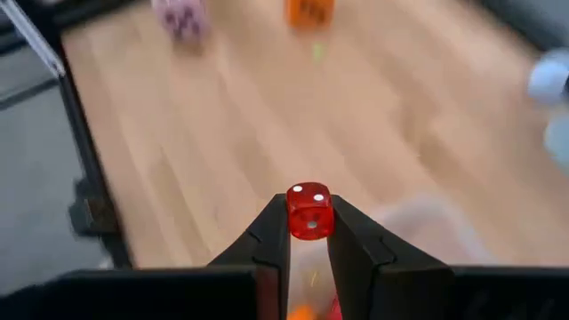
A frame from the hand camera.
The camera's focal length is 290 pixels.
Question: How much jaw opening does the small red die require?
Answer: 0.6 in

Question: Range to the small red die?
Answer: 3.5 in

